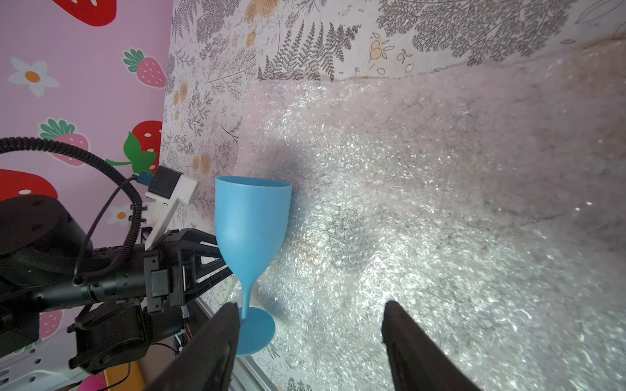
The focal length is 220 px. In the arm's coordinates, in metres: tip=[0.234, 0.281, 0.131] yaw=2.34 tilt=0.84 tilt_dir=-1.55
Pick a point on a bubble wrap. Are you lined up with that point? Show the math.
Bubble wrap: at (455, 174)
Spot straight below the gripper: (398, 263)
Gap right in the image ≈ 0.043 m
Gap up in the image ≈ 0.069 m
Image right, in the arm's axes = (cos(yaw), sin(yaw)) = (cos(2.34), sin(2.34)) = (-0.696, 0.718)
Image up, in the arm's axes = (-sin(yaw), cos(yaw)) = (-0.718, -0.696)
Move = gap right · image right + gap up · image up = 0.043 · (-0.696, 0.718) + 0.069 · (-0.718, -0.696) = (-0.079, -0.017) m
New position = tip + move = (0.234, 0.281) + (-0.079, -0.017) = (0.155, 0.264) m
Distance to move = √((-0.079)² + (-0.017)²) = 0.081 m
Lined up (within 0.02 m)? 0.081 ≥ 0.02, so no
